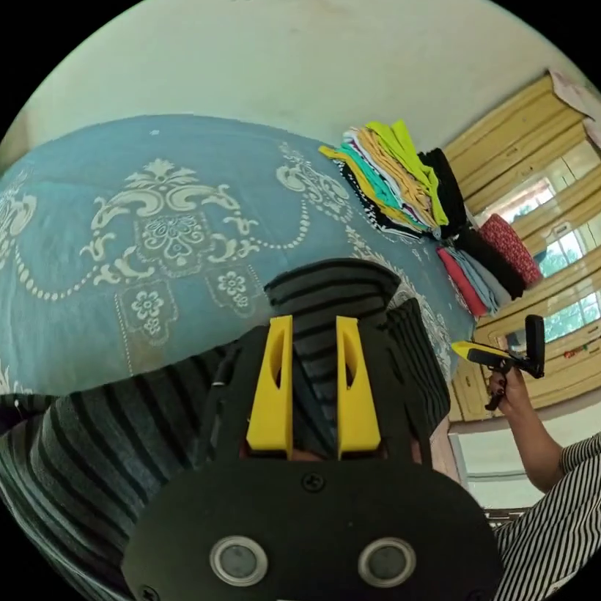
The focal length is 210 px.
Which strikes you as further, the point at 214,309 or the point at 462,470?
the point at 462,470

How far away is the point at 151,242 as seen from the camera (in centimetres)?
25.9

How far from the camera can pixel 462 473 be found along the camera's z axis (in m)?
1.171

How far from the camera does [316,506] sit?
0.036 meters

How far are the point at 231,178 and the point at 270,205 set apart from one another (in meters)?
0.111

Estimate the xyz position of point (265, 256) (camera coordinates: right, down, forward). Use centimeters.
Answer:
(-6.0, -7.5, 35.0)

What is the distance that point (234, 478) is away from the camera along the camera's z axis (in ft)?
0.139

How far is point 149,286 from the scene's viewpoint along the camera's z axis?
23.4 cm

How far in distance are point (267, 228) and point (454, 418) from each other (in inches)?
79.84

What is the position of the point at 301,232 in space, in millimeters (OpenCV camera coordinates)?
(1, -142, 425)

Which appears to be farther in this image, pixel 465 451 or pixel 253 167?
pixel 465 451

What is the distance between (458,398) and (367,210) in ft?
5.365

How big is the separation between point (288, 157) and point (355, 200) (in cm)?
25.6

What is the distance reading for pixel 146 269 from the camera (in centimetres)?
24.0

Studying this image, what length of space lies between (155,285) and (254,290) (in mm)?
143

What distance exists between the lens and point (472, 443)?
3.704ft

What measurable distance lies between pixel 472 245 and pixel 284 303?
99.6cm

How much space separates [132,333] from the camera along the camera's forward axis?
200 millimetres

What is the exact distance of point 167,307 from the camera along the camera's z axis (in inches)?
9.27

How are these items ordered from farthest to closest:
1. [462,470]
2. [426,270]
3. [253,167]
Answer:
[462,470] → [426,270] → [253,167]

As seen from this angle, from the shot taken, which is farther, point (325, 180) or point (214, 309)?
point (325, 180)

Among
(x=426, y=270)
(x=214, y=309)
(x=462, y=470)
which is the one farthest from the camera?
(x=462, y=470)

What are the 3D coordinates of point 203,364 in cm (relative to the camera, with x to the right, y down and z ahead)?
(-10.6, 6.6, 20.3)
